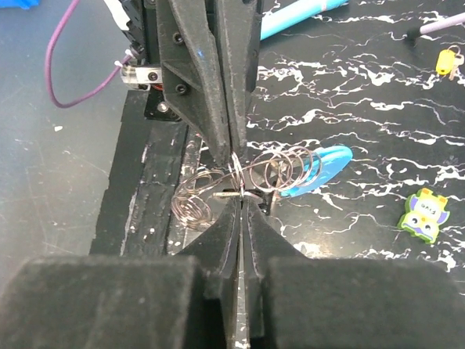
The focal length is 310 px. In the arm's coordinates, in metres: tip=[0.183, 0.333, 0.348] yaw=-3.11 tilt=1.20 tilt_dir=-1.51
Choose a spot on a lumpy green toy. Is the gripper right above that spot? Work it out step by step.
Lumpy green toy: pixel (425, 215)
Spot straight below the gripper: (262, 249)
Gap right in the image: about 0.233 m
Gap up in the image: about 0.043 m
Image right, in the arm's axes = (cos(yaw), sin(yaw)) = (cos(-3.11), sin(-3.11)) = (-1.000, -0.032)
Image up, in the arm's axes = (-sin(yaw), cos(yaw)) = (0.032, -1.000)
Move = gap right * image right + gap up * image up = 0.233 * (-1.000, -0.032) + 0.043 * (0.032, -1.000) = (-0.232, -0.050) m
Target = tip + move = (0.183, 0.333) + (-0.232, -0.050) = (-0.049, 0.283) m
Distance to move = sqrt((-0.232)^2 + (-0.050)^2) = 0.237 m
Lined up (within 0.02 m)? 0.237 >= 0.02, so no
